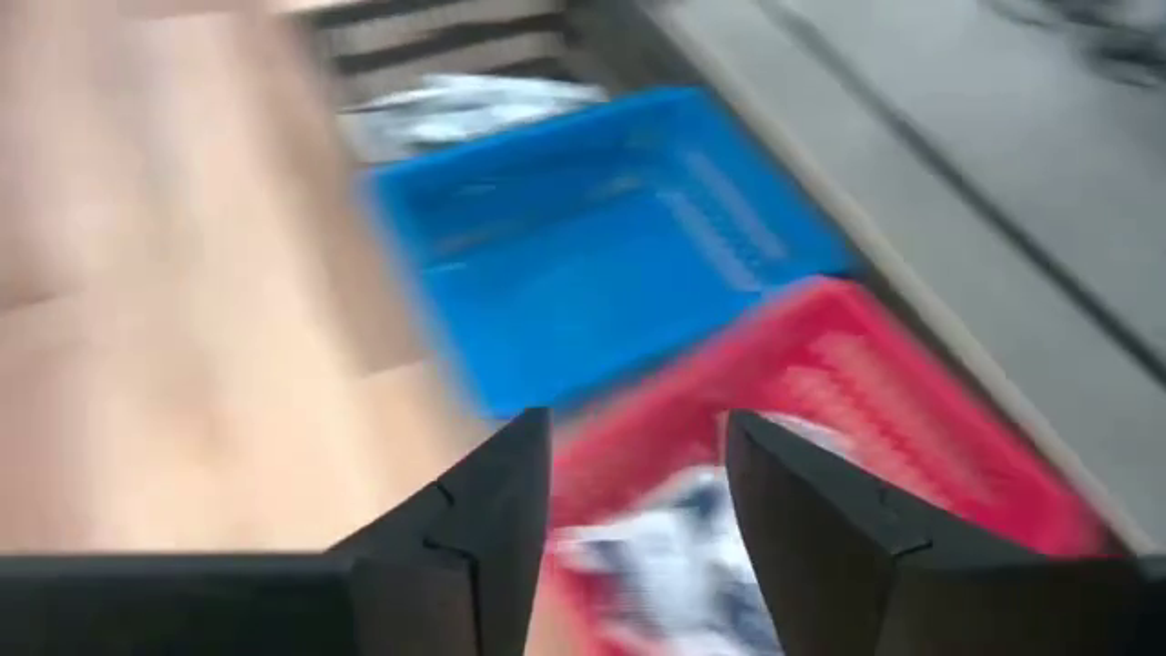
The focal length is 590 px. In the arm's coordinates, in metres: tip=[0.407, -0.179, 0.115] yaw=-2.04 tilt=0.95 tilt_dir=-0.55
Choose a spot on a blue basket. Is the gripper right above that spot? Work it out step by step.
Blue basket: at (602, 228)
Where the gripper would land: (575, 564)
Gap right in the image ≈ 0.011 m
Gap up in the image ≈ 0.162 m
Image right, in the arm's axes = (cos(yaw), sin(yaw)) = (cos(-2.04), sin(-2.04)) = (-0.452, -0.892)
Image up, in the arm's axes = (-sin(yaw), cos(yaw)) = (0.892, -0.452)
Move = gap right × image right + gap up × image up = 0.011 × (-0.452, -0.892) + 0.162 × (0.892, -0.452) = (0.140, -0.083) m
Goal = tip + move = (0.407, -0.179) + (0.140, -0.083) = (0.547, -0.262) m
Distance to move = √(0.140² + (-0.083)²) = 0.163 m
Lined up (within 0.02 m)? 0.163 ≥ 0.02, so no
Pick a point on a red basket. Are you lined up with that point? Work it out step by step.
Red basket: at (820, 361)
Where the gripper would land: (575, 564)
Gap right in the image ≈ 0.097 m
Gap up in the image ≈ 0.078 m
Image right, in the arm's axes = (cos(yaw), sin(yaw)) = (cos(-2.04), sin(-2.04)) = (-0.452, -0.892)
Image up, in the arm's axes = (-sin(yaw), cos(yaw)) = (0.892, -0.452)
Move = gap right × image right + gap up × image up = 0.097 × (-0.452, -0.892) + 0.078 × (0.892, -0.452) = (0.026, -0.122) m
Goal = tip + move = (0.407, -0.179) + (0.026, -0.122) = (0.433, -0.301) m
Distance to move = √(0.026² + (-0.122)²) = 0.125 m
Lined up (within 0.02 m)? 0.125 ≥ 0.02, so no
